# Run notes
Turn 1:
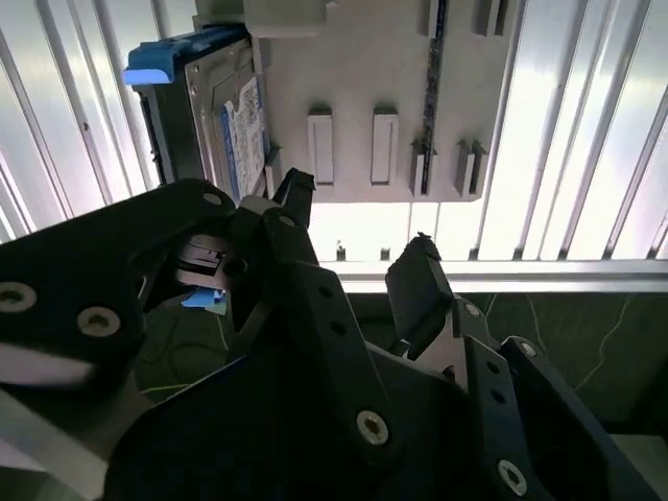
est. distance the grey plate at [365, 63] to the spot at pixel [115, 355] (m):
0.272
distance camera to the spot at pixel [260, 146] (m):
0.281
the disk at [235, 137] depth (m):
0.216
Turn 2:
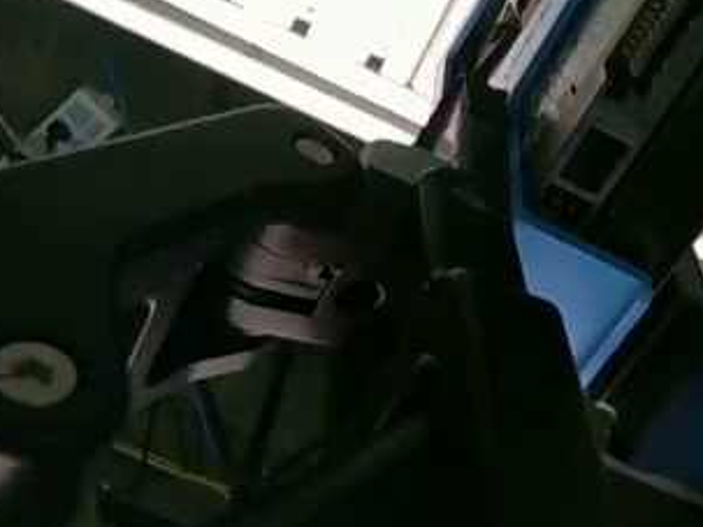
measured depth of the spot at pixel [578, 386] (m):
0.085
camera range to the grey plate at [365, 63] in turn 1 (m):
0.284
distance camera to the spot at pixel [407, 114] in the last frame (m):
0.475
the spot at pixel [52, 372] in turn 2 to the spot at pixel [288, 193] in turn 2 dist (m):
0.038
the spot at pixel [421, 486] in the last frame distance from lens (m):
0.080
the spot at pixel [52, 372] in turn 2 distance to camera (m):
0.070
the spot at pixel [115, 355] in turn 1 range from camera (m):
0.059
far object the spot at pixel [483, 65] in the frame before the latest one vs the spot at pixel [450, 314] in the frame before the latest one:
spot at pixel [483, 65] in the frame before the latest one
